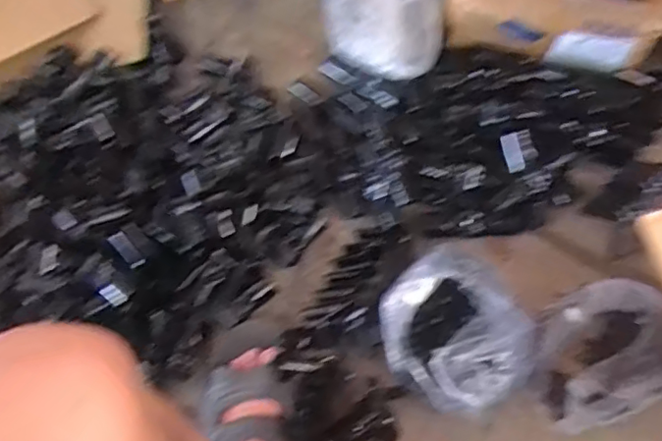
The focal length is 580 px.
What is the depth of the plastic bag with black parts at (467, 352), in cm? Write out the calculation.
Opposite edges: (401, 274), (506, 398)
Actual span ≈ 19.0 cm
Apparent span = sqrt((506 - 401)^2 + (398 - 274)^2) = 162 px
Depth = focal length * actual span / apparent span = 580 * 19.0 / 162 = 68.0 cm
